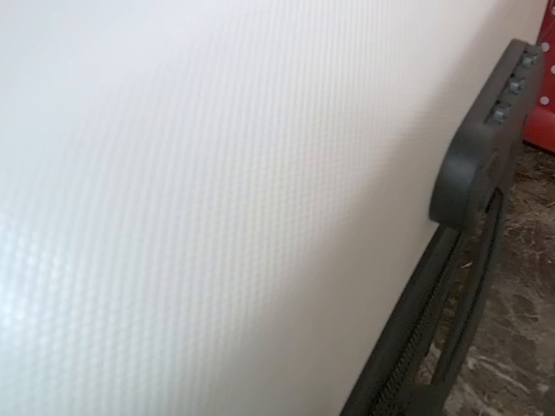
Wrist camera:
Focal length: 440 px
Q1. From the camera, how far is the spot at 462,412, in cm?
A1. 22.5 centimeters

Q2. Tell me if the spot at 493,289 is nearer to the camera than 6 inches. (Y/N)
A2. N

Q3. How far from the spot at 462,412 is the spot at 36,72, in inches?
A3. 9.4 inches

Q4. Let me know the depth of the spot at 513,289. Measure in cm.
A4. 26.4 centimeters

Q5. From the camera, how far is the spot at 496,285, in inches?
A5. 10.5 inches

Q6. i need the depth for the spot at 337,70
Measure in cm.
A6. 7.9 centimeters

